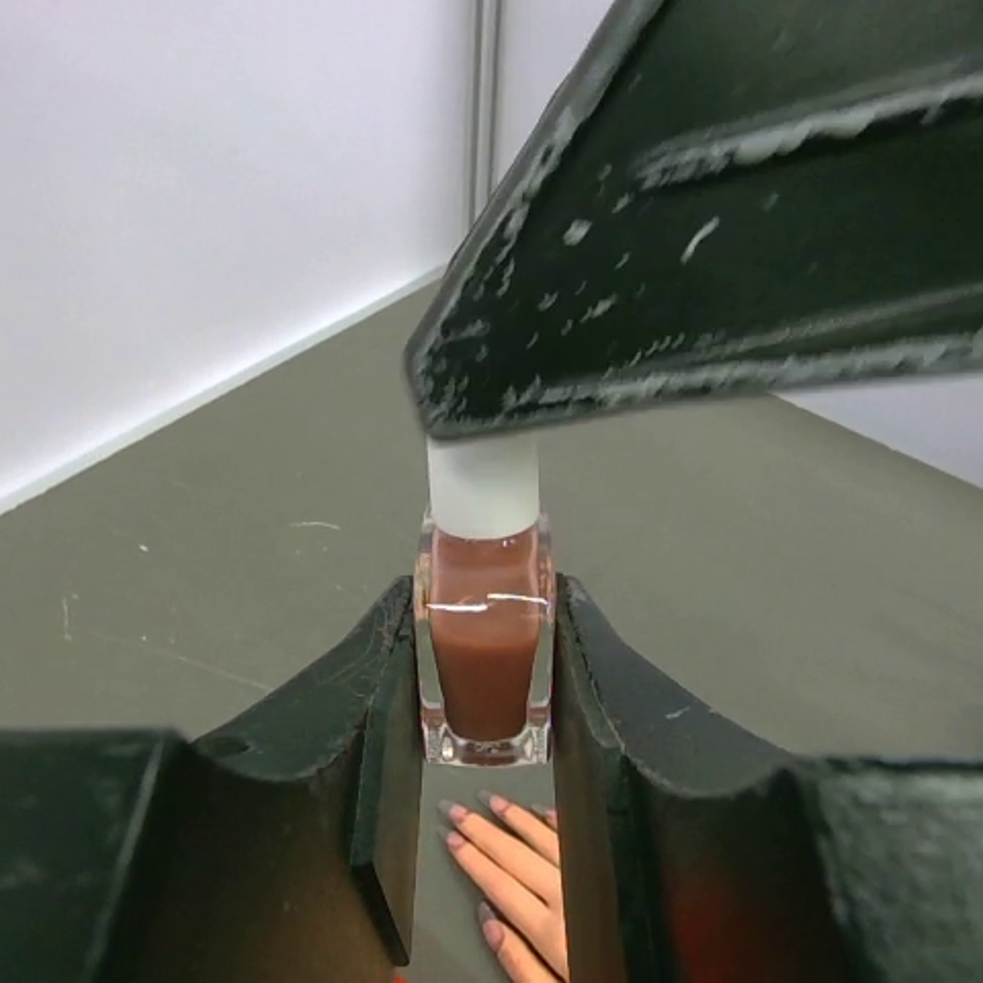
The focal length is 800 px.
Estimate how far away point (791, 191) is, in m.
0.073
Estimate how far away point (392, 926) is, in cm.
9.3
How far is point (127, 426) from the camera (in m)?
0.743
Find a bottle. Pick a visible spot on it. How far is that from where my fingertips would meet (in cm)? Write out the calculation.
Where the fingertips would meet: at (488, 596), depth ≈ 14.9 cm
Bottle: at (484, 574), depth ≈ 11.1 cm
Forward = object depth - fingertip depth = 11.1 - 14.9 = -3.8 cm
Right of the fingertips ≈ -0.1 cm
Down from the fingertips ≈ -0.8 cm
Straight-line distance = √(forward² + right² + down²) = √((-3.8)² + (-0.1)² + (-0.8)²) = 3.9 cm
